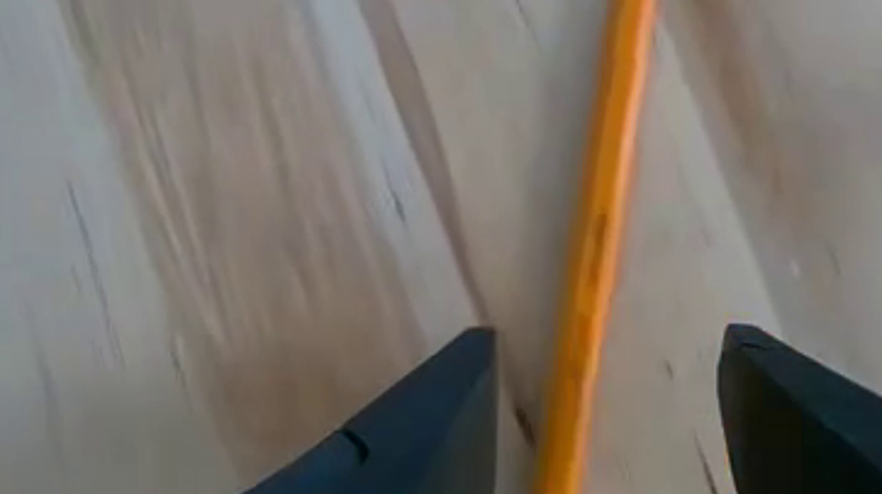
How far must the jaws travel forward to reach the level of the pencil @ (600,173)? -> Approx. 25 mm
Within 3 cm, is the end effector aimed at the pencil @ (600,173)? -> Yes
